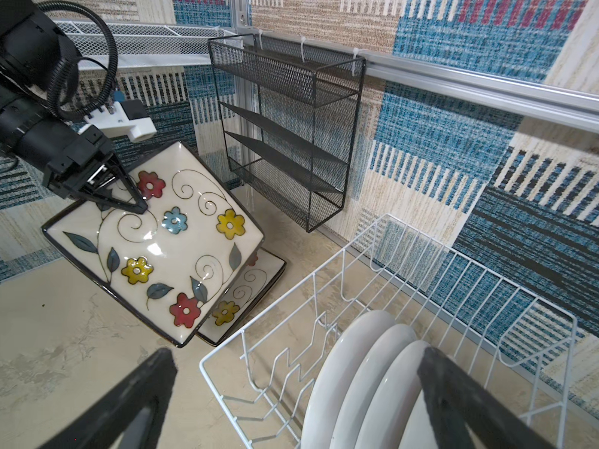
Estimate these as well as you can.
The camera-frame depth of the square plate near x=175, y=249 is 36.9 centimeters.
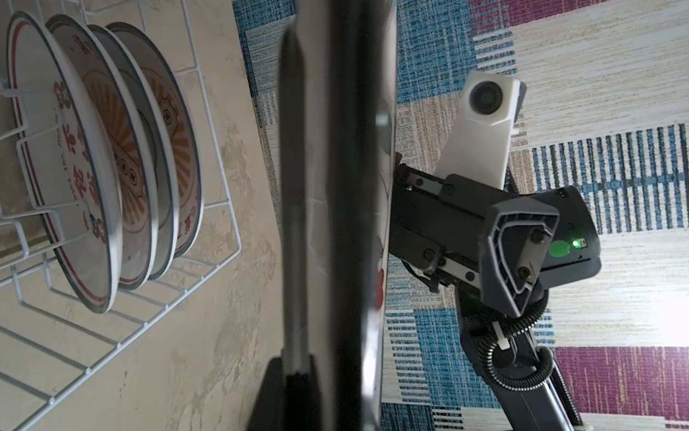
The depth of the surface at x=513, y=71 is 64.6 centimeters.
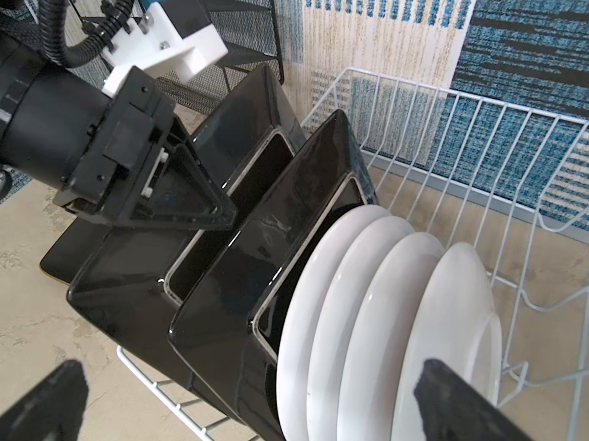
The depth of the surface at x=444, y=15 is 40.1 centimeters.
